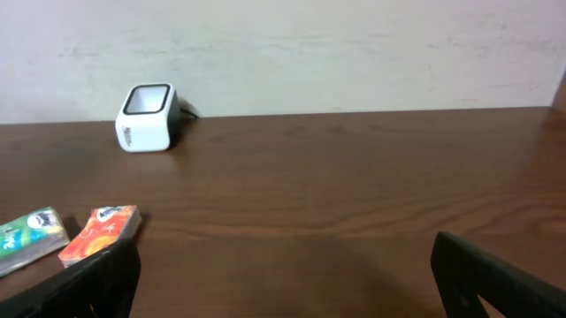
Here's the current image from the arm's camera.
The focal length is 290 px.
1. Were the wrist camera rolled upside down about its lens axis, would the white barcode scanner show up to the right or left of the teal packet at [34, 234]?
Left
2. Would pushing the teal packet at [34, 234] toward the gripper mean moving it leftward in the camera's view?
No
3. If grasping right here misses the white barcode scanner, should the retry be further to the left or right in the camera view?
Left
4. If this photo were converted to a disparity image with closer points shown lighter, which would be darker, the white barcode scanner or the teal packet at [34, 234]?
The white barcode scanner
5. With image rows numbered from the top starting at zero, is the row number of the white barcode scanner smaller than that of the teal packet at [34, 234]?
Yes
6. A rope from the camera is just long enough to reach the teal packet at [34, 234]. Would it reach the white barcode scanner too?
No
